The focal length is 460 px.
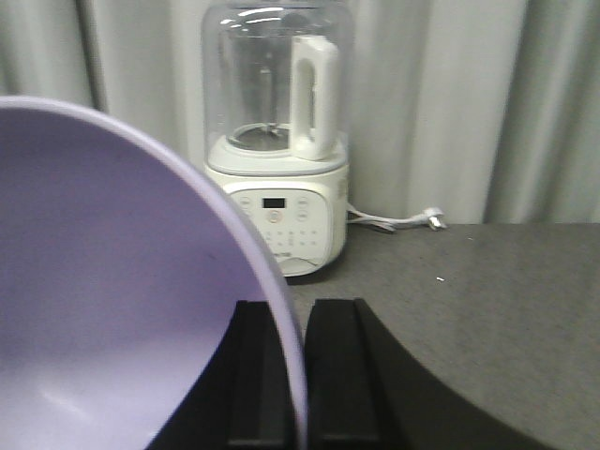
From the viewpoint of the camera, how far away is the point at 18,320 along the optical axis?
157 mm

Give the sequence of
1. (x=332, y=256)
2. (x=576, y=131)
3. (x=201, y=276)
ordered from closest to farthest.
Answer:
(x=201, y=276)
(x=332, y=256)
(x=576, y=131)

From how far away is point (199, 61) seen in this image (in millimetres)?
698

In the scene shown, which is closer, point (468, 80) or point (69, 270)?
point (69, 270)

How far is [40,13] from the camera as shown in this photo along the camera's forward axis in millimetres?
667

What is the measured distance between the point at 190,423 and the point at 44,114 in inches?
3.10

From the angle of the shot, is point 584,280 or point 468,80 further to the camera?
point 468,80

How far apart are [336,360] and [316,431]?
0.020 metres

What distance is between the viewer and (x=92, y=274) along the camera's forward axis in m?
0.158

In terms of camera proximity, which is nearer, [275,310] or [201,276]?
[275,310]

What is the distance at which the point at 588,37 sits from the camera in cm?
70.4

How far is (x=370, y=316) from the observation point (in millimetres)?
106

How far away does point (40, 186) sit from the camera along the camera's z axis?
13.7 cm

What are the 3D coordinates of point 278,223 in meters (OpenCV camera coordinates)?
(-0.026, 0.018, 0.603)

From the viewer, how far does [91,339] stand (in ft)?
0.538

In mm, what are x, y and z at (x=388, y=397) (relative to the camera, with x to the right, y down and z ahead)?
(14, 29, 74)

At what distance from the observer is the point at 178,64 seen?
2.368 feet

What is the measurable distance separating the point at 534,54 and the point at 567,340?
0.425 m

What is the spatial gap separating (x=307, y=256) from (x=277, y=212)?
76 mm

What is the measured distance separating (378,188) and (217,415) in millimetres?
740

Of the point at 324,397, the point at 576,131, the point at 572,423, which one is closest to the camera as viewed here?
the point at 324,397

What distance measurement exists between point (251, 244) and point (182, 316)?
0.238ft

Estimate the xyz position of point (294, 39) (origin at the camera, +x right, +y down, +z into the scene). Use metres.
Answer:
(-0.005, -0.205, 0.563)
